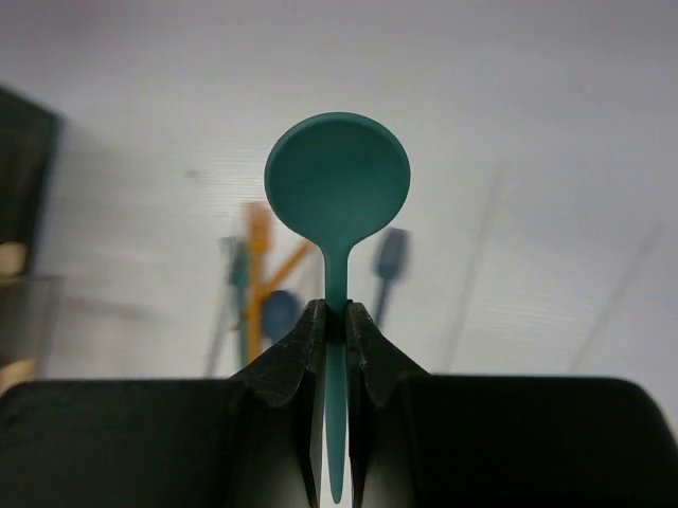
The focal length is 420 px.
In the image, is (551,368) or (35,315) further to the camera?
(35,315)

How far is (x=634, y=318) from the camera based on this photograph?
32.5cm

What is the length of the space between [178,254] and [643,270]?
0.410 metres

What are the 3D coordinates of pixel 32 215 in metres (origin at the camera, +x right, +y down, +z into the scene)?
(-0.308, -0.038, 0.419)

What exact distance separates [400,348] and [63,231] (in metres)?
0.375

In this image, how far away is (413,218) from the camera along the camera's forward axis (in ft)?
1.216

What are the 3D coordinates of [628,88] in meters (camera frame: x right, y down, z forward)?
(0.248, -0.139, 0.348)

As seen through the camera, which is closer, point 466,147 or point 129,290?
point 466,147

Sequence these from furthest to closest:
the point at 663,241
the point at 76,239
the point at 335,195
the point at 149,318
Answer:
the point at 76,239 → the point at 149,318 → the point at 663,241 → the point at 335,195

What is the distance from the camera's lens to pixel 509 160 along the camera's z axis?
0.360 meters

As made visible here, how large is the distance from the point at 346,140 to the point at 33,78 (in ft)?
1.769

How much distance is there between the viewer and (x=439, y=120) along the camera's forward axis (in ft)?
1.238

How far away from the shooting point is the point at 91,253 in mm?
434

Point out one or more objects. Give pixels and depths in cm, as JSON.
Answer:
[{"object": "teal spoon", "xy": [337, 175], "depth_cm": 11.6}]

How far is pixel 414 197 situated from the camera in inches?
14.68

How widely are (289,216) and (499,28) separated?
1.178 feet

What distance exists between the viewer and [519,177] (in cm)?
35.7

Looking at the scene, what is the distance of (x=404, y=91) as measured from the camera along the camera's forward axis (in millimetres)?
388
